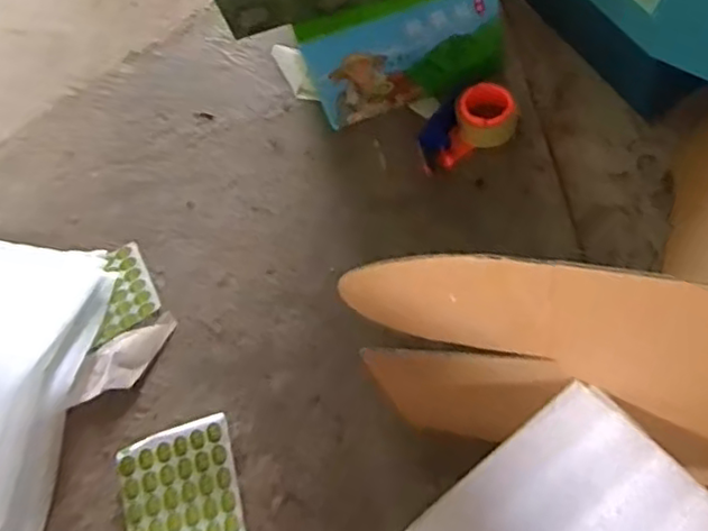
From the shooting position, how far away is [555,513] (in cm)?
44.7

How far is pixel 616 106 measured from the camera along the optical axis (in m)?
0.938

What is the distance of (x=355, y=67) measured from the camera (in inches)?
36.96

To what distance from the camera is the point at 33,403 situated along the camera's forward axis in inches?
35.79

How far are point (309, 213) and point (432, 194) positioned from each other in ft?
0.544

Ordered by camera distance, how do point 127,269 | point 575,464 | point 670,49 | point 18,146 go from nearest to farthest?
point 575,464, point 670,49, point 127,269, point 18,146

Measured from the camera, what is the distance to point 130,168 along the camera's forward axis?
1.084 metres

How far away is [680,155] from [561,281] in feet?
2.270

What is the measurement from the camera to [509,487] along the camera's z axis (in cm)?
44.5

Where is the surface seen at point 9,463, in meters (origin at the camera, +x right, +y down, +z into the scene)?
(-0.368, 0.208, 0.897)

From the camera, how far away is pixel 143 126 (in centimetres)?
111.1

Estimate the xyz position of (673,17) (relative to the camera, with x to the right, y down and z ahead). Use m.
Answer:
(0.387, -0.300, 0.779)

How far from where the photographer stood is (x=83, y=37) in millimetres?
1220

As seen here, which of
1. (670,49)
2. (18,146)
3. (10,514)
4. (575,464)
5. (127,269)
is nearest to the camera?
(575,464)

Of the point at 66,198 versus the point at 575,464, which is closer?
the point at 575,464

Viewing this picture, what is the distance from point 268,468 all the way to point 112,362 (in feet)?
0.795

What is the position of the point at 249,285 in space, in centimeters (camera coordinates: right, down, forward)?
(-12.7, 2.1, 94.9)

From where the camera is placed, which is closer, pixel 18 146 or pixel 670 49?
pixel 670 49

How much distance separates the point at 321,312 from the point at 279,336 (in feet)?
0.188

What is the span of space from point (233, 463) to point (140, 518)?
106 millimetres

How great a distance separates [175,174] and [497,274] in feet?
2.743

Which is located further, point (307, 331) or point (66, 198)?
point (66, 198)

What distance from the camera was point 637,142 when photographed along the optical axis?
902mm
